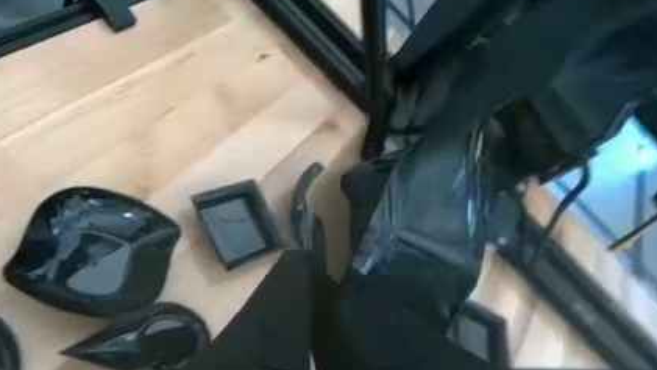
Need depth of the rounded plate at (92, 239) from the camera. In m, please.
0.293 metres.
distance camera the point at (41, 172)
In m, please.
0.316 metres.
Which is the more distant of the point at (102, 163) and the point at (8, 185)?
The point at (102, 163).
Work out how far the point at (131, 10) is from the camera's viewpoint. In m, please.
0.428 metres.
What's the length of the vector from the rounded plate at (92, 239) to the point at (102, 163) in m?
0.075 metres.
